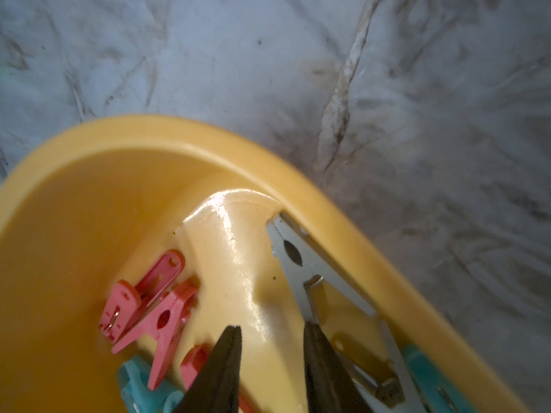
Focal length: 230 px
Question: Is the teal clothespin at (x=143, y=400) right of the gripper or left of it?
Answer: left

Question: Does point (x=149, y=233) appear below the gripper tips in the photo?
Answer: no

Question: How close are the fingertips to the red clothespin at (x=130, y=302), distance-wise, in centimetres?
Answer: 6.8 centimeters

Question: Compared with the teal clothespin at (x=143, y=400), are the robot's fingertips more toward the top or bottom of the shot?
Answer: top

